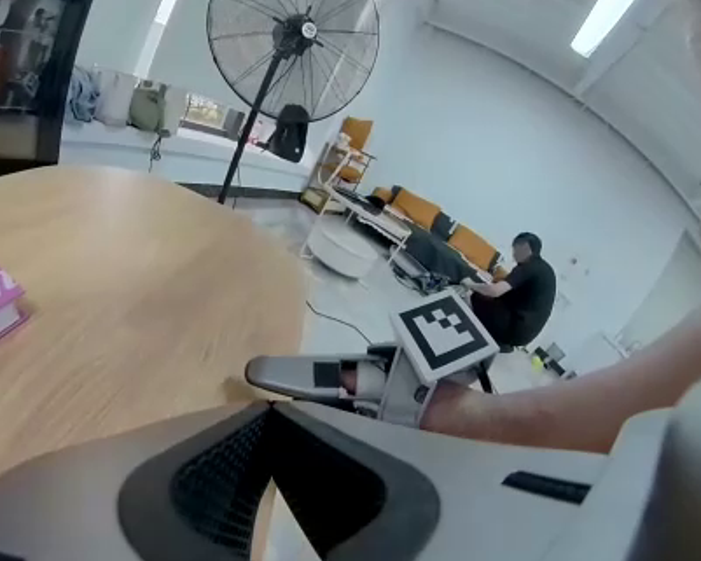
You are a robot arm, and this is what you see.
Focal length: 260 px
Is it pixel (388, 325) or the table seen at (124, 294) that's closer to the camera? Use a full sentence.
Looking at pixel (388, 325) and the table seen at (124, 294), what sits nearer the lens is the table seen at (124, 294).

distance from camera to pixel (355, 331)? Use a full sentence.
From the look of it, pixel (355, 331) is 1.26 m from the camera.

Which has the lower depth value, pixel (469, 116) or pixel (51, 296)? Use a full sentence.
Comparing how far pixel (469, 116) and pixel (51, 296) are from the camera, the nearer is pixel (51, 296).

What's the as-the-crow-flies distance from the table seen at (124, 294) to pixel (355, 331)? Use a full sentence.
The estimated distance from pixel (355, 331) to the table seen at (124, 294) is 1.12 m.

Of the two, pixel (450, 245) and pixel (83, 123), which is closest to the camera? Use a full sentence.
Comparing pixel (450, 245) with pixel (83, 123), the nearer to the camera is pixel (83, 123).

